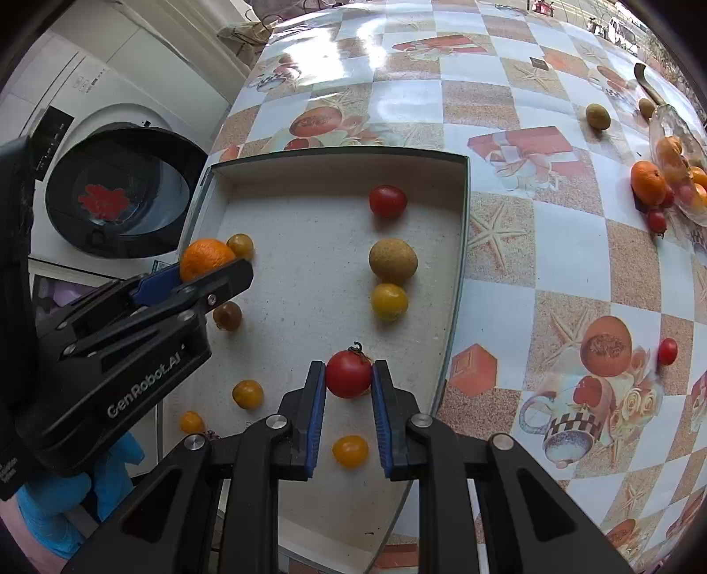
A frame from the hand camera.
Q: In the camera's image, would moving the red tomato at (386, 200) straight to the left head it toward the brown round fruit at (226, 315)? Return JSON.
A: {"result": "yes"}
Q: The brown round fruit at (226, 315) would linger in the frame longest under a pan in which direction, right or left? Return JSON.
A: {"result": "left"}
